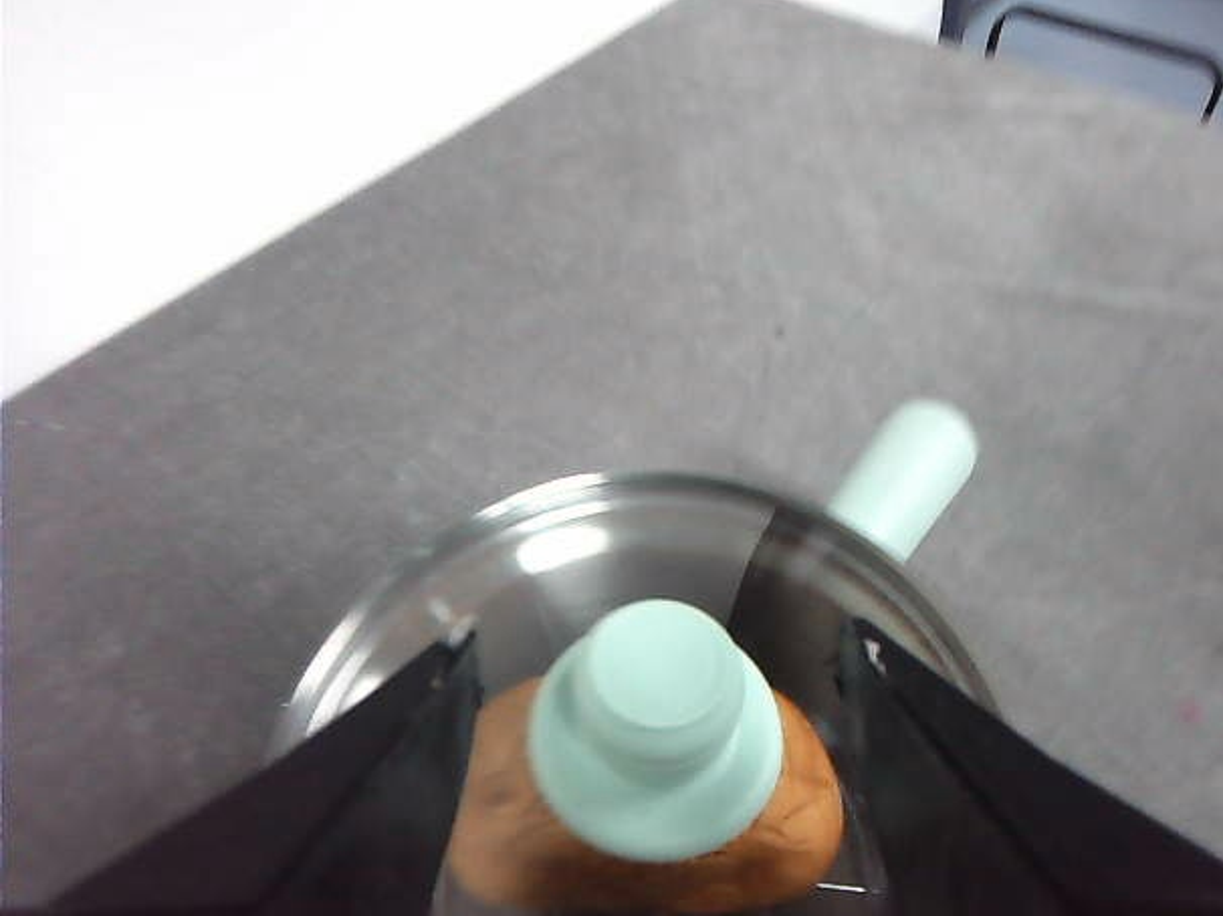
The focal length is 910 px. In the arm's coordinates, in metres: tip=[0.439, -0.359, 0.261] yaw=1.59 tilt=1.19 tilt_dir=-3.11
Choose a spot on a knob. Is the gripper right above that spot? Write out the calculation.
Knob: pixel (658, 725)
Spot straight below the gripper: (684, 864)
Gap right in the image ≈ -0.003 m
Gap up in the image ≈ 0.014 m
Image right, in the arm's axes = (cos(yaw), sin(yaw)) = (cos(1.59), sin(1.59)) = (-0.019, 1.000)
Image up, in the arm's axes = (-sin(yaw), cos(yaw)) = (-1.000, -0.019)
Move = gap right * image right + gap up * image up = -0.003 * (-0.019, 1.000) + 0.014 * (-1.000, -0.019) = (-0.014, -0.003) m
New position = tip + move = (0.439, -0.359) + (-0.014, -0.003) = (0.425, -0.362) m
Length of the move = sqrt((-0.014)^2 + (-0.003)^2) = 0.014 m
Lined up (within 0.02 m)? 0.014 < 0.02, so yes
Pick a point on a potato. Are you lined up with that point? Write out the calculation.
Potato: pixel (796, 822)
Spot straight below the gripper: (684, 864)
Gap right in the image ≈ 0.023 m
Gap up in the image ≈ 0.016 m
Image right, in the arm's axes = (cos(yaw), sin(yaw)) = (cos(1.59), sin(1.59)) = (-0.019, 1.000)
Image up, in the arm's axes = (-sin(yaw), cos(yaw)) = (-1.000, -0.019)
Move = gap right * image right + gap up * image up = 0.023 * (-0.019, 1.000) + 0.016 * (-1.000, -0.019) = (-0.016, 0.023) m
New position = tip + move = (0.439, -0.359) + (-0.016, 0.023) = (0.423, -0.336) m
Length of the move = sqrt((-0.016)^2 + 0.023^2) = 0.028 m
Lined up (within 0.02 m)? 0.028 >= 0.02, so no
